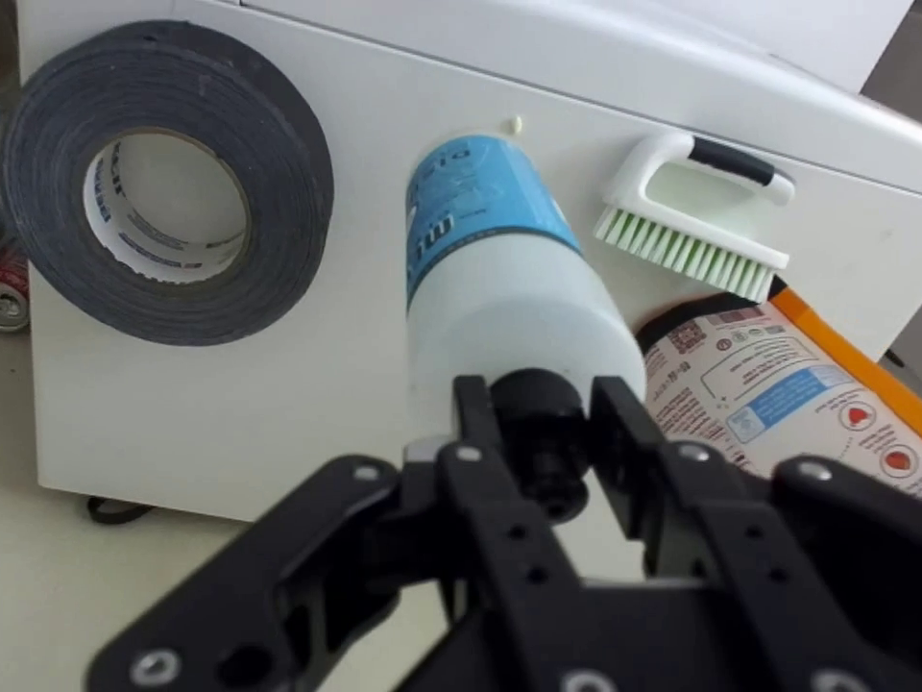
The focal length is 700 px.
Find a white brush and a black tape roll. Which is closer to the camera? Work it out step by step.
White brush: pixel (643, 227), depth ≈ 36.2 cm
Black tape roll: pixel (165, 78), depth ≈ 30.2 cm
Compare the depths: 30.2 < 36.2
Answer: black tape roll
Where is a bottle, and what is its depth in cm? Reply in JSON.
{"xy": [511, 306], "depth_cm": 17.0}
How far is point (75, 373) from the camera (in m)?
0.44
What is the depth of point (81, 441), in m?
0.48
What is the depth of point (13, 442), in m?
0.56
